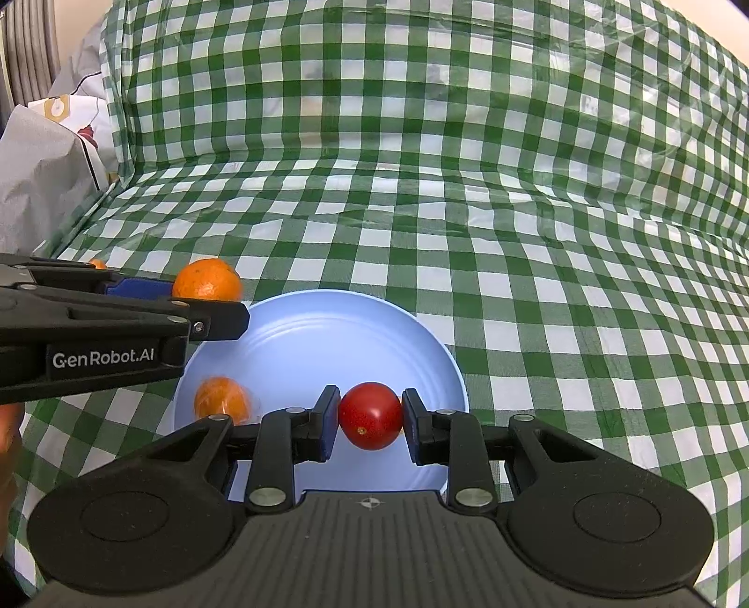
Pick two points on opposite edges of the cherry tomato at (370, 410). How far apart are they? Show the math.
Physical span ≈ 2.8 cm
Endpoints: (370, 382), (370, 450)
Apparent span = 450 − 382 = 68 px
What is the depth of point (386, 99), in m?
0.45
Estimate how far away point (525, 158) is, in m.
0.48
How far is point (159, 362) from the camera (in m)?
0.10
